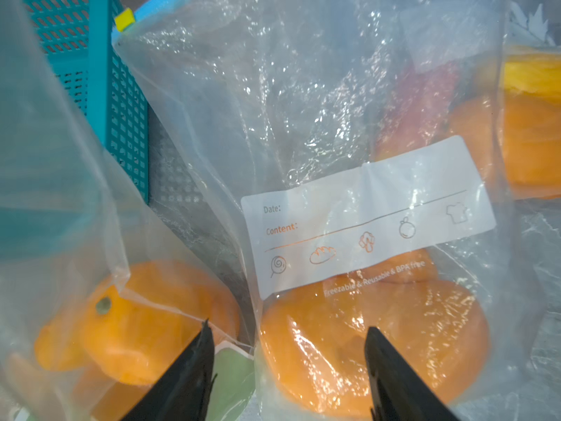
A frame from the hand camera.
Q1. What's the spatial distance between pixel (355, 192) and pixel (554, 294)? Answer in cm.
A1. Approx. 25 centimeters

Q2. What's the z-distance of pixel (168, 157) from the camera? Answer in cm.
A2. Approx. 28 centimeters

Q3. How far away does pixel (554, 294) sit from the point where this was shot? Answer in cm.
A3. Approx. 22 centimeters

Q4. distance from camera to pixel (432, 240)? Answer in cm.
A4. Approx. 12 centimeters

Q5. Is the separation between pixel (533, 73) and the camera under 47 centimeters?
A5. Yes

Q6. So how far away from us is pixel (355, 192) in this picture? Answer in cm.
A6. Approx. 13 centimeters

